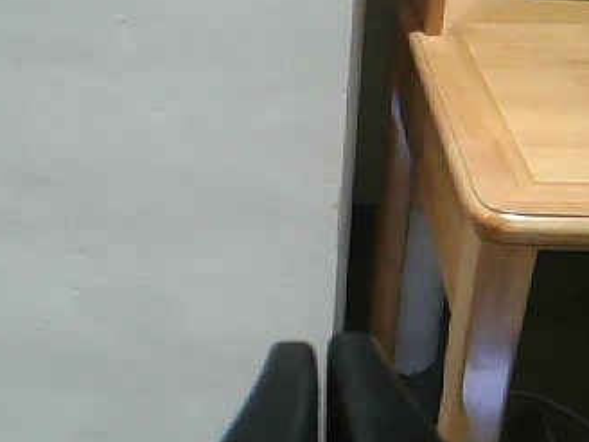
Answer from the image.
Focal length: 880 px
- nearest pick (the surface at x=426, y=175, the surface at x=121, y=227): the surface at x=426, y=175
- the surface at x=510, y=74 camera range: 0.710 m
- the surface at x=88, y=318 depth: 0.936 m
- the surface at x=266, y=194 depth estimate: 0.859 m
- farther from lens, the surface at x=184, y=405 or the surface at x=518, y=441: the surface at x=518, y=441
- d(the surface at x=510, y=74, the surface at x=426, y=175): 0.106 m
